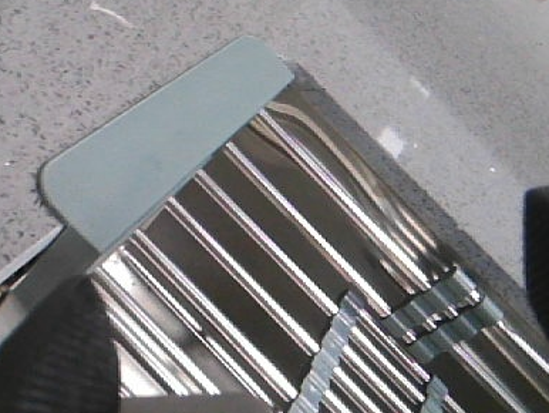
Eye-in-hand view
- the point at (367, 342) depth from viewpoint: 0.382 m
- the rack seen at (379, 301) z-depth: 0.393 m
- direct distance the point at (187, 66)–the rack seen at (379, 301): 0.170 m
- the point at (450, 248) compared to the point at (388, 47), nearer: the point at (450, 248)
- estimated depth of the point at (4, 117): 0.232 m
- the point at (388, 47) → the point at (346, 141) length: 0.124 m
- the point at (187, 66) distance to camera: 0.313 m
